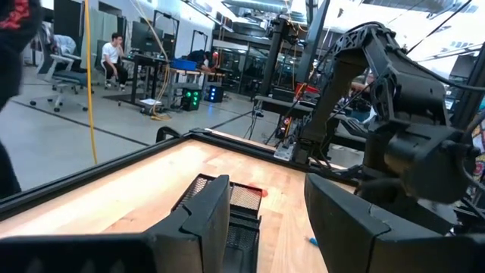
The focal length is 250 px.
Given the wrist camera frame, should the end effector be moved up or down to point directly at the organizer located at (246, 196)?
down
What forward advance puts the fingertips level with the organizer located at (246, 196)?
about 29.9 cm
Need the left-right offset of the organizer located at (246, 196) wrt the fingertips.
left: 0.7 cm
